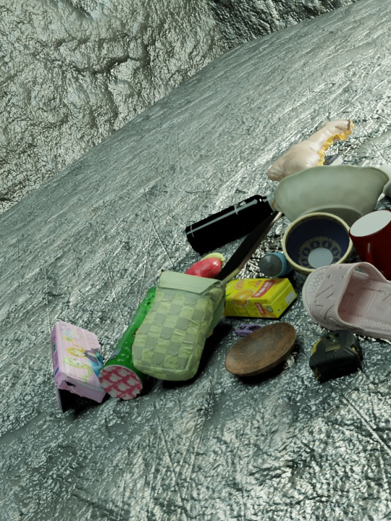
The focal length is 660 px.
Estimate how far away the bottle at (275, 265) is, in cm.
109.0
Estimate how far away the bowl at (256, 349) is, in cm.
95.0
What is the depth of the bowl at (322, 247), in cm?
108.3
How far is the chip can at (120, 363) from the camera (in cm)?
111.7
